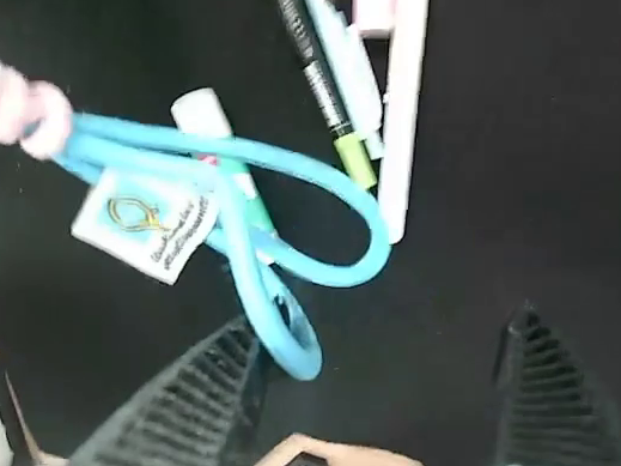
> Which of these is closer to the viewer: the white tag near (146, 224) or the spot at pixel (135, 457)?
The spot at pixel (135, 457) is nearer.
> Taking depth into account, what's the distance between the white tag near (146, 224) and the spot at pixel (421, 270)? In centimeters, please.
Close to 12.7 centimetres.
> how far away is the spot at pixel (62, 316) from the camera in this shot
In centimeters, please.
I'd estimate 27.5 centimetres.
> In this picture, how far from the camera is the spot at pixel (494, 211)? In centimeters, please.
The spot at pixel (494, 211) sits about 24.8 centimetres away.
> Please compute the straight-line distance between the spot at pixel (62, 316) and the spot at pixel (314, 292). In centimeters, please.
Roughly 12.6 centimetres in a straight line.
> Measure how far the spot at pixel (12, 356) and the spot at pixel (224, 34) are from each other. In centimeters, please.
The distance is about 19.2 centimetres.
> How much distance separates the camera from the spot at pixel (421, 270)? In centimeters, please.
The camera is 25.6 centimetres from the spot at pixel (421, 270).
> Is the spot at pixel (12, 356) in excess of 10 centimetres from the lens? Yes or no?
Yes
